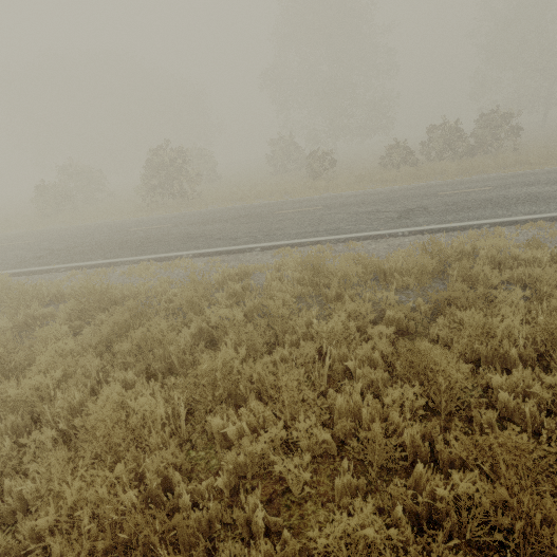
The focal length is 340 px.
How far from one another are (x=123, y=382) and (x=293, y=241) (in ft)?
18.9

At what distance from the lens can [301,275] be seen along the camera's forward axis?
21.4 ft

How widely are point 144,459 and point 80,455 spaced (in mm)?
584

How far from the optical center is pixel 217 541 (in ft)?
9.26

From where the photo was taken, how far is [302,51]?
3408 cm

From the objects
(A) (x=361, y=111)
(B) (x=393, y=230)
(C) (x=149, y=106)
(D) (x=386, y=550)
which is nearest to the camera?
(D) (x=386, y=550)

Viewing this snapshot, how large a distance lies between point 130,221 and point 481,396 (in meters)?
15.4

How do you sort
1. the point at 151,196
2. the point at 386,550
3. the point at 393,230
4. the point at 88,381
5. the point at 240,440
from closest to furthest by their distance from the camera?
the point at 386,550 → the point at 240,440 → the point at 88,381 → the point at 393,230 → the point at 151,196

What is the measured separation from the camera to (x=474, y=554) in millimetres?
2508

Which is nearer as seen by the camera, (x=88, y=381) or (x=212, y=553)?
(x=212, y=553)

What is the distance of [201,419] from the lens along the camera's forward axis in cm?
404

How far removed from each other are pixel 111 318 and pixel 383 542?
4.52 m

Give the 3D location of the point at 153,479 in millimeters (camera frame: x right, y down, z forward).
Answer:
(-1100, 1760, 3093)

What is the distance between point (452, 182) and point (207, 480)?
1456cm

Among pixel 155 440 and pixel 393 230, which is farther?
pixel 393 230

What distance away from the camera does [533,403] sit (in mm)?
3254

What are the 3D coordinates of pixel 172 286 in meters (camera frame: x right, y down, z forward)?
(-2.38, 0.17, 7.65)

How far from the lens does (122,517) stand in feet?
8.63

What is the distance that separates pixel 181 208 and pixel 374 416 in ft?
55.1

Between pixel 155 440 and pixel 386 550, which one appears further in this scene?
pixel 155 440
